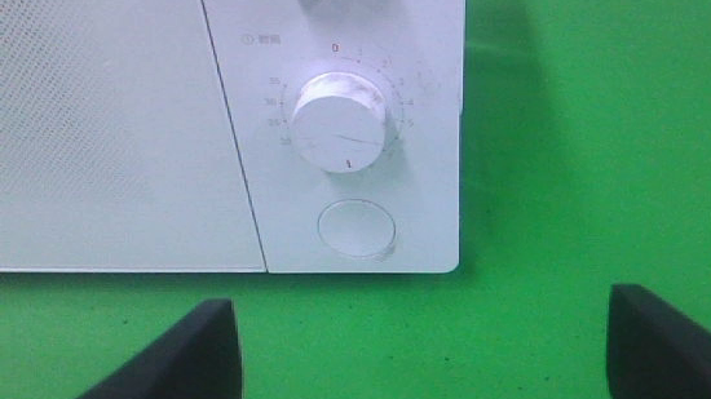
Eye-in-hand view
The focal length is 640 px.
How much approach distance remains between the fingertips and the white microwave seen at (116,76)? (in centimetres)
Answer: 15.0 cm.
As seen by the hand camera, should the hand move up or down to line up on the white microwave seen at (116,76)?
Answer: Up.
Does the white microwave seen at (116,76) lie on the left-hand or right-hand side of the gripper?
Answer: Left.
